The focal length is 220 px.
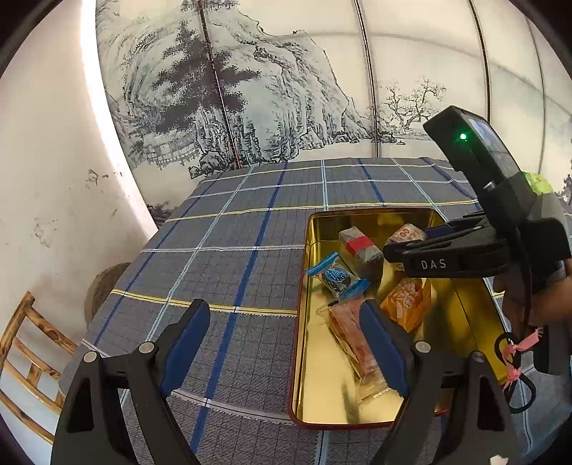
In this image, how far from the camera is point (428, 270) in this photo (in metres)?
0.123

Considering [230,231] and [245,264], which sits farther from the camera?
[230,231]

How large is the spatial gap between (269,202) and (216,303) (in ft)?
0.802

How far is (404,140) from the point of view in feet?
2.066

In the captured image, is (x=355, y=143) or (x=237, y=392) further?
(x=355, y=143)

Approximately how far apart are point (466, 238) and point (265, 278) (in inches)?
8.71

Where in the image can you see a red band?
(359, 246)

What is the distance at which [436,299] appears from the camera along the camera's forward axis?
195 mm

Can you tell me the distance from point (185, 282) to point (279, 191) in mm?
276

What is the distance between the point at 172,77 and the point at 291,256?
0.742m

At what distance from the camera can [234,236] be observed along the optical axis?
0.356 metres

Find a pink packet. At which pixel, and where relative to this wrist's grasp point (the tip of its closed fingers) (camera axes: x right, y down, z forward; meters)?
(351, 335), offset (0.057, 0.043, 0.038)

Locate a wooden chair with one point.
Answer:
(34,357)

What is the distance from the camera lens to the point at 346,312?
0.187 metres

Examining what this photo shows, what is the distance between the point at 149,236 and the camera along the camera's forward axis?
0.965 m

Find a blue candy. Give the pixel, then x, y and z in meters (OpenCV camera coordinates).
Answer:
(335, 275), at (0.053, 0.034, 0.223)

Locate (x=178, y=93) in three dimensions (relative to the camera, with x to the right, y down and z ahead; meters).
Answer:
(-0.365, -0.515, 0.566)

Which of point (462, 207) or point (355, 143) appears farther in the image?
point (355, 143)

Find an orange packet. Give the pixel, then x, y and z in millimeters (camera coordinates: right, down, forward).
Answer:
(405,296), at (108, 48, 171)

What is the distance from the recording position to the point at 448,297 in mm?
192

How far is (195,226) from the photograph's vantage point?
0.411m

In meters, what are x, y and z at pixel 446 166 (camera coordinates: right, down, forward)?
(0.465, -0.221, 0.479)

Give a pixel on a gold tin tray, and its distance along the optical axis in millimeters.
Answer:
(324, 400), 144 millimeters
